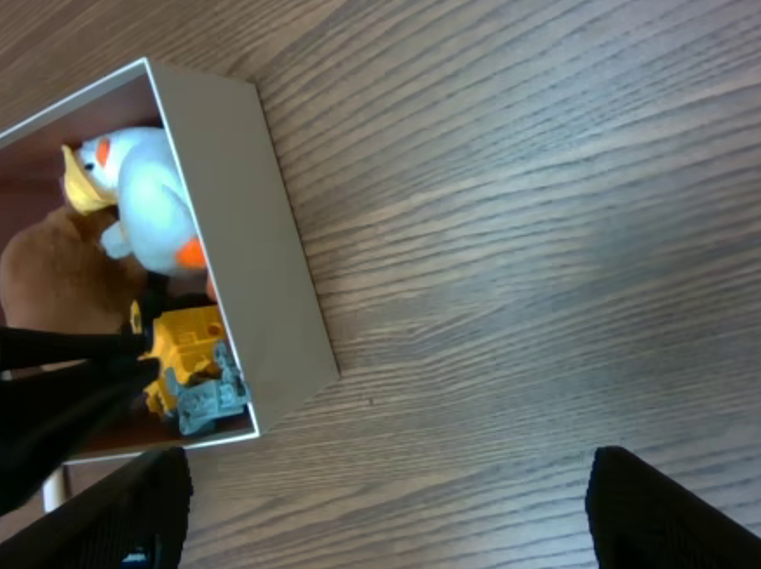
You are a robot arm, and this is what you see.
Tapping the brown plush at pixel column 68, row 291 on its left edge sends it which way, away from the centre or toward the centre of the image?
toward the centre
If a tool sits on the left side of the brown plush at pixel column 68, row 291 in the camera's view and pushes it sideways, will the brown plush at pixel column 68, row 291 move away from the gripper?
no
